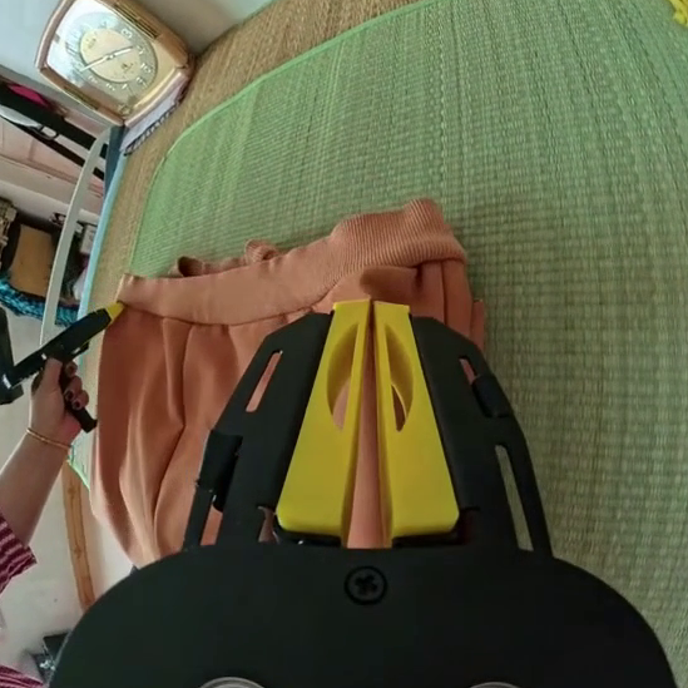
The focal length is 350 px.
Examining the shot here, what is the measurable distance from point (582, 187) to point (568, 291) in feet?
0.224

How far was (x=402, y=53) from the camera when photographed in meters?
0.258

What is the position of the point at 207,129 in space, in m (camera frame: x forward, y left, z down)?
(0.459, 0.218, -0.328)

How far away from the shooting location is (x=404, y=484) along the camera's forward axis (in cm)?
6.8

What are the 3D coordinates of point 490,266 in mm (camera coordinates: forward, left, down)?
(201, -91, -48)

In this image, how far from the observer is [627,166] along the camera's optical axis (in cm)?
15.2

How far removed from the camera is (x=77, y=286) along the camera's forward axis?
5.478 feet

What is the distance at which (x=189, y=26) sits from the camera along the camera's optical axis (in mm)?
492

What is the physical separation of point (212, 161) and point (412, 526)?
0.509 m

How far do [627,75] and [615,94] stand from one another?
23 millimetres

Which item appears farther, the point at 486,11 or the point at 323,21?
the point at 323,21

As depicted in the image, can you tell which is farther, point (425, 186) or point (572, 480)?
point (425, 186)

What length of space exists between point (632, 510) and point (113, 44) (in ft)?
3.333

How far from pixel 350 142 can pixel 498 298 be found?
19.6cm

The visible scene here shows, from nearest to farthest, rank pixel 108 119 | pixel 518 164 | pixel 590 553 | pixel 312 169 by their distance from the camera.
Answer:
pixel 590 553
pixel 518 164
pixel 312 169
pixel 108 119

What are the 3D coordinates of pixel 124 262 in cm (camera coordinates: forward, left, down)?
(58.6, 42.3, -14.8)

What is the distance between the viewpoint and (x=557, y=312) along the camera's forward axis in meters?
0.175

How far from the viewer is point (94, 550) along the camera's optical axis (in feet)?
6.679

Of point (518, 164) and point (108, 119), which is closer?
point (518, 164)

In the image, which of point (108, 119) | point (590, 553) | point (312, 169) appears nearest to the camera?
point (590, 553)

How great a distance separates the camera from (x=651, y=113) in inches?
5.47

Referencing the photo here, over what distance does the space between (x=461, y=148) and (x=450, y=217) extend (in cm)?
5.7

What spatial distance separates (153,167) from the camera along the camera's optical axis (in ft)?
1.897
